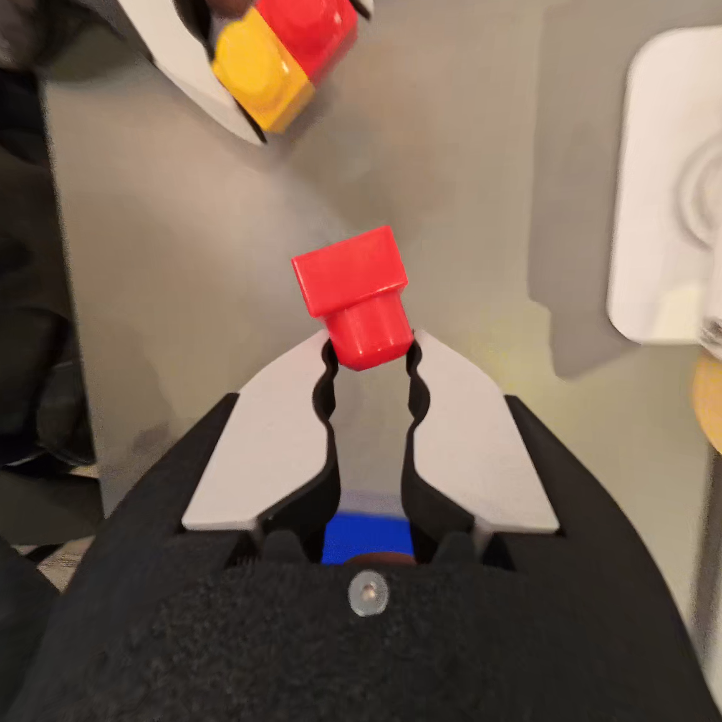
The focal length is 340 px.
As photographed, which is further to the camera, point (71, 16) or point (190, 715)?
point (71, 16)

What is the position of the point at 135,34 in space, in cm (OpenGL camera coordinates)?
(-10.4, 15.2, -16.0)

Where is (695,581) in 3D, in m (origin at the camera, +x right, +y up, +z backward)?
(0.309, -0.203, -0.299)

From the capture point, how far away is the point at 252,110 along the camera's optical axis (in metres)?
0.161

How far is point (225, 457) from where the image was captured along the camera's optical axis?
0.076m

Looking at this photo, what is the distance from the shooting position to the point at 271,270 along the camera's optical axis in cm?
30.4

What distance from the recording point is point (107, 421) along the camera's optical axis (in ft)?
1.136

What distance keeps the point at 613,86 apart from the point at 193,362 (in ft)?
1.370

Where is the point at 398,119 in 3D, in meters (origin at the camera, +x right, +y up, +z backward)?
(0.031, 0.197, -0.273)

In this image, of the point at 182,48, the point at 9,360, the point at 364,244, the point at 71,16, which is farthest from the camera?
the point at 9,360

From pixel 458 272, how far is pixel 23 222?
0.428 m

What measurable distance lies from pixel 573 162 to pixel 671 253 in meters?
0.106

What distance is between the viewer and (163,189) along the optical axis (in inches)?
12.03

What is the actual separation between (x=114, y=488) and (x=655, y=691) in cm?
43.8

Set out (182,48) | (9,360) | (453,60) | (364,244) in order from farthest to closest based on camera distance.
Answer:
1. (9,360)
2. (453,60)
3. (182,48)
4. (364,244)

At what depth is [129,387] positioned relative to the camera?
0.338m

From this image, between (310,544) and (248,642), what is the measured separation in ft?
0.848

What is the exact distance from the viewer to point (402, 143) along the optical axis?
0.275m

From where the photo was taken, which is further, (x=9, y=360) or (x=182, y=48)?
(x=9, y=360)

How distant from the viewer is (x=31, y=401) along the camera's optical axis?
393 mm

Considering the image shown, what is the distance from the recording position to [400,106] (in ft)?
0.889

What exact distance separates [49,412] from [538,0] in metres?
0.620

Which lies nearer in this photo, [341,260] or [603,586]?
[603,586]
